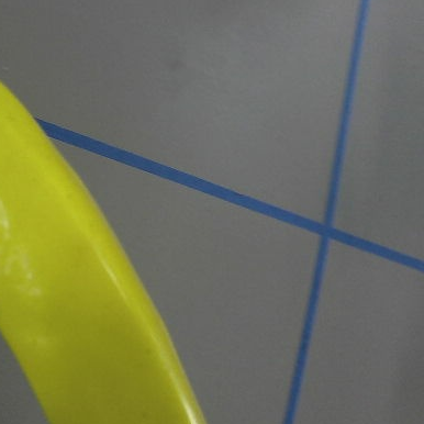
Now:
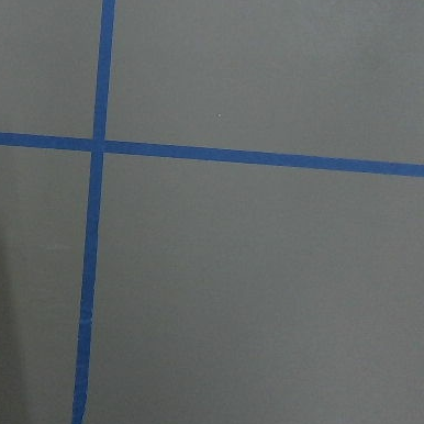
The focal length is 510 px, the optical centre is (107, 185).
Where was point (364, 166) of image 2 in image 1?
[116, 152]
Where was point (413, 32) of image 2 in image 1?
[191, 36]
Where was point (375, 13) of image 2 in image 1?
[160, 6]
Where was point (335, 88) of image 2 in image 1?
[106, 67]
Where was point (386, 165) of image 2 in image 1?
[138, 156]
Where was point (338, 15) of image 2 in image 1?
out of view
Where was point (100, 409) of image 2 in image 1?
out of view
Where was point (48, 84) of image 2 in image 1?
out of view
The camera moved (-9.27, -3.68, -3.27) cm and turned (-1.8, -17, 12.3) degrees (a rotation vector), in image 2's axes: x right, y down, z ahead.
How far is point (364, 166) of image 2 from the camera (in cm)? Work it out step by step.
In image 1: (116, 152)
Lens distortion: small
Corrected for the turn = (116, 152) rotated by (1.8, 17, -12.3) degrees = (262, 116)
Shift in x = 262 - 364 = -102 px
Pixels from centre = 262 - 107 = 155 px
Depth = (focal length × move right - pixels from centre × move ahead) / shift = (510 × (-9.27) - 155 × (-3.27)) / (-102) = (-4727.7 - (-506.85)) / (-102) = -4220.85 / (-102) = 41.4 cm
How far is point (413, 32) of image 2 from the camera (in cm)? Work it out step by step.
In image 1: (191, 36)
Lens distortion: small
Corrected for the turn = (191, 36) rotated by (1.8, 17, -12.3) degrees = (319, -29)
Shift in x = 319 - 413 = -94 px
Pixels from centre = 319 - 107 = 212 px
Depth = (focal length × move right - pixels from centre × move ahead) / shift = (510 × (-9.27) - 212 × (-3.27)) / (-94) = (-4727.7 - (-693.24)) / (-94) = -4034.46 / (-94) = 42.9 cm
